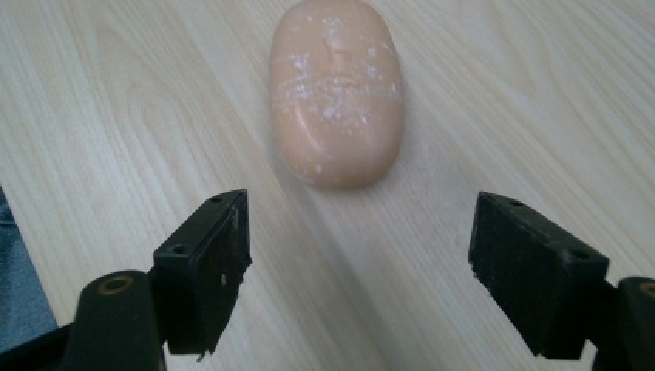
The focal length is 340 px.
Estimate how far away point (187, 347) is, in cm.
6.8
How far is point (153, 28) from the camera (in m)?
0.171
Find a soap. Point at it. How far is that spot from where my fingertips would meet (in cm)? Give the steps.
Where the fingertips would meet: pixel (353, 204), depth ≈ 11.2 cm
Soap: pixel (335, 81), depth ≈ 13.7 cm
Forward = object depth - fingertip depth = 13.7 - 11.2 = 2.5 cm
Right of the fingertips ≈ -0.5 cm
Down from the fingertips ≈ -4.9 cm
Distance = √(forward² + right² + down²) = √(2.5² + (-0.5)² + (-4.9)²) = 5.5 cm
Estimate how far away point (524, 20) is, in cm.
17.7
